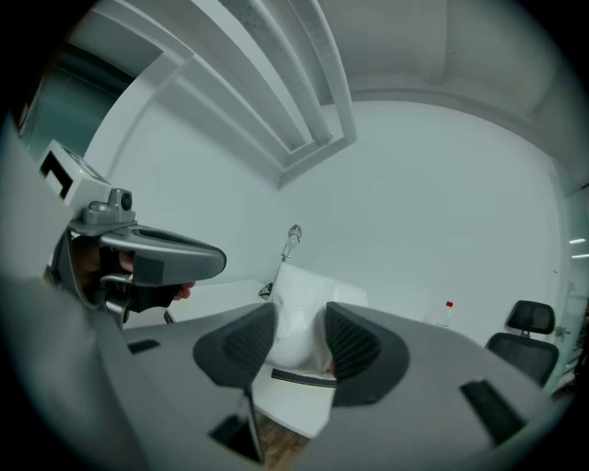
Compute the depth of the surface at (203, 287) in camera coordinates.
A. 59cm
B. 41cm
C. 84cm
Answer: A
How much distance separates the camera from the surface at (344, 109)?
A. 29cm
B. 61cm
C. 127cm
Answer: B
How far is the surface at (344, 109) from the surface at (194, 164)?
A. 269cm
B. 125cm
C. 85cm
D. 183cm
Answer: C
